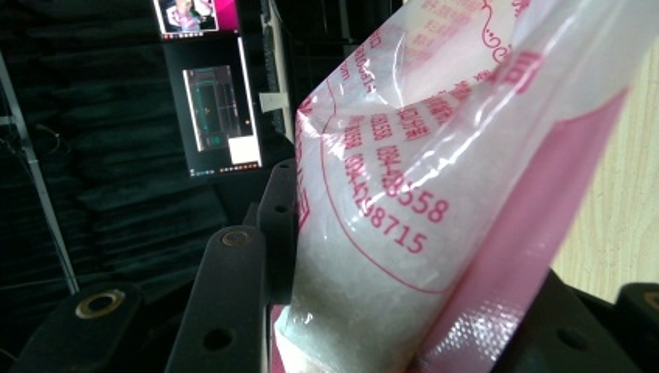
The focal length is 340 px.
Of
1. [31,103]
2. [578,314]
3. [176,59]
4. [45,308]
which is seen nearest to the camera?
[578,314]

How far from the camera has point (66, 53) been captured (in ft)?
6.69

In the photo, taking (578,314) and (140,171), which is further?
(140,171)

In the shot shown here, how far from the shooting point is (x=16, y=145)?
2074mm

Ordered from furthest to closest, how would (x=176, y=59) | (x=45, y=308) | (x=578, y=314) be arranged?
(x=45, y=308) → (x=176, y=59) → (x=578, y=314)

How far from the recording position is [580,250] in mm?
262

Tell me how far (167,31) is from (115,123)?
2.555ft

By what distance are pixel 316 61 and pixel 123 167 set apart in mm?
1425

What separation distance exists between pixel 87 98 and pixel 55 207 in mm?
742

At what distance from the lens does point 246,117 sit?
1848 millimetres

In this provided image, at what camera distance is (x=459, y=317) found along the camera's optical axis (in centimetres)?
6.2

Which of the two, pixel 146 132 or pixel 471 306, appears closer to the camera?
pixel 471 306

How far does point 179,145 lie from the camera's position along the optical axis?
86.42 inches

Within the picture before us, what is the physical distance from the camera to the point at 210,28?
174.2cm

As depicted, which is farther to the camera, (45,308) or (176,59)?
(45,308)

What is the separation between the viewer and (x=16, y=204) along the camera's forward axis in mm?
2133

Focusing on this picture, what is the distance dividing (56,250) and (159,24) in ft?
5.41

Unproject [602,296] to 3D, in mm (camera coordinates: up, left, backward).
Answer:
(-82, -204, -250)

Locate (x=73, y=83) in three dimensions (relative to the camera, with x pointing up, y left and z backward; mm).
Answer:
(641, 1582, -2069)

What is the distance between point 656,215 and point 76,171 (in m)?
2.68

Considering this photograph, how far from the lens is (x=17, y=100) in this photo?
2.05m

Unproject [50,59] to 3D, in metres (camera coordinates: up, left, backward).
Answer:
(0.772, 1.696, -2.035)

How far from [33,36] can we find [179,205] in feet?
4.28
